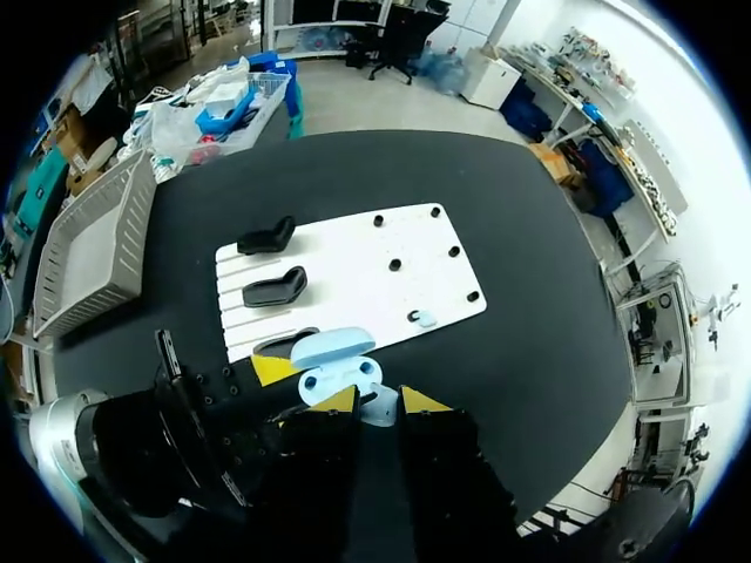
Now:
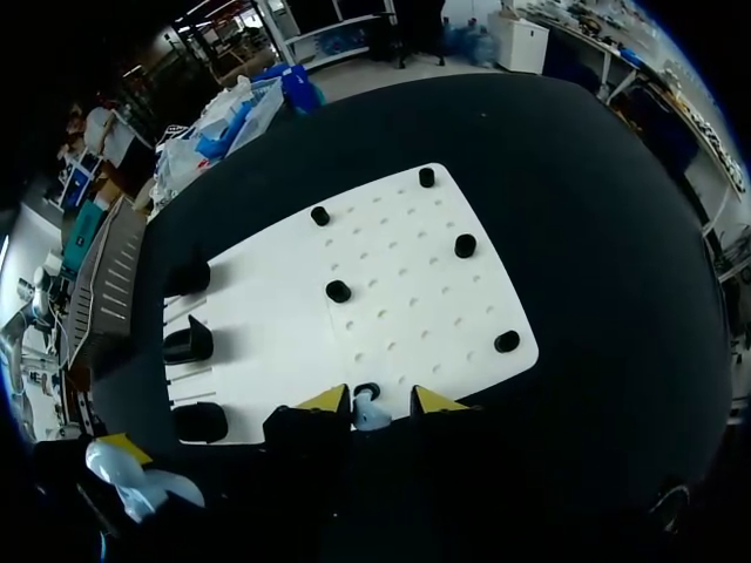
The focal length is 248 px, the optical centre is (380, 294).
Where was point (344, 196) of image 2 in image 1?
[386, 211]
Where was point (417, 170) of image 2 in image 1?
[430, 206]
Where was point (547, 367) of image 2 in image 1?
[490, 314]
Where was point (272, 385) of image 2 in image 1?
[355, 316]
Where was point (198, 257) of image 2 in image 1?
[290, 225]
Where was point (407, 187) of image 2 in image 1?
[423, 214]
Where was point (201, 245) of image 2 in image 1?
[257, 217]
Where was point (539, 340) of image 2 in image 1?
[485, 300]
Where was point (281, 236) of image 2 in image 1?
[348, 227]
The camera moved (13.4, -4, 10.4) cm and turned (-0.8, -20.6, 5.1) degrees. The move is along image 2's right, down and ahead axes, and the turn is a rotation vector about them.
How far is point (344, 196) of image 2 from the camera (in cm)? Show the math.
Same point in image 1: (386, 211)
Lens distortion: small
With the camera's turn undone = (386, 211) rotated by (0.8, 20.6, -5.1) degrees = (472, 197)
Disparity in x = 472 - 344 = 128 px
Pixels from centre = 472 - 380 = 92 px
Depth = (focal length * move right - pixels from centre * move ahead) / disparity = (248 * 13.4 - 92 * 10.4) / 128 = (3323.2 - 956.8) / 128 = 2366.4 / 128 = 18.5 cm
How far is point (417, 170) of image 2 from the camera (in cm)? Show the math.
Same point in image 1: (430, 206)
Lens distortion: too large to triangulate
Depth: about 17.0 cm
